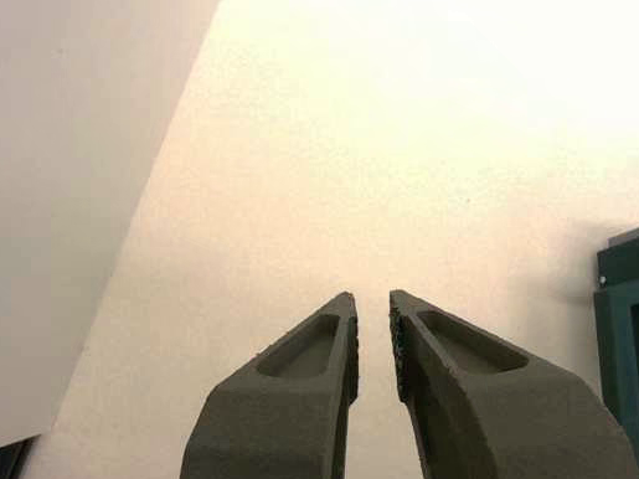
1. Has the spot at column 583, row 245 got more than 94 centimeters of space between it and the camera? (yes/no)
No.
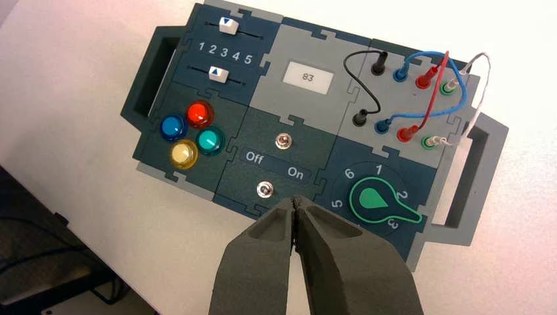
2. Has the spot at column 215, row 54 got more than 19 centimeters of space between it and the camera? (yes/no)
Yes.
